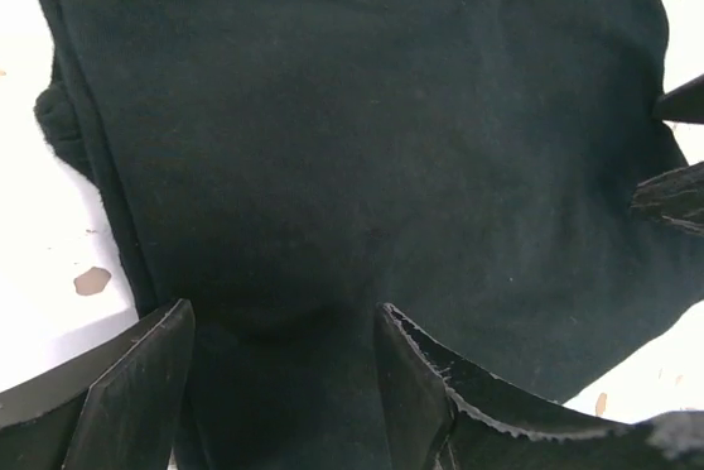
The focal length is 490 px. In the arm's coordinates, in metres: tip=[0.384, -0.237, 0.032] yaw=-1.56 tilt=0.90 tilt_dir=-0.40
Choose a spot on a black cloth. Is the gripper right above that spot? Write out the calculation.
Black cloth: at (332, 120)
Going straight down, the gripper lands at: (267, 306)
Gap right in the image ≈ 0.024 m
Gap up in the image ≈ 0.061 m
Image right, in the arm's axes = (cos(yaw), sin(yaw)) = (cos(-1.56), sin(-1.56)) = (0.011, -1.000)
Image up, in the arm's axes = (-sin(yaw), cos(yaw)) = (1.000, 0.011)
Move = gap right × image right + gap up × image up = 0.024 × (0.011, -1.000) + 0.061 × (1.000, 0.011) = (0.061, -0.023) m
New position = tip + move = (0.384, -0.237) + (0.061, -0.023) = (0.445, -0.260) m
Length of the move = √(0.061² + (-0.023)²) = 0.065 m
Lined up (within 0.02 m)? 0.065 ≥ 0.02, so no
